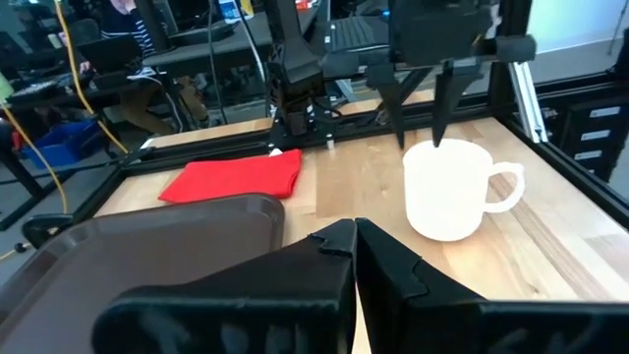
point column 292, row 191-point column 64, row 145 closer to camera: Point column 292, row 191.
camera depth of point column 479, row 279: 31.2 cm.
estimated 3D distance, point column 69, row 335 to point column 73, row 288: 7.6 cm.
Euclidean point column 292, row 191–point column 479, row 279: 27.5 cm.
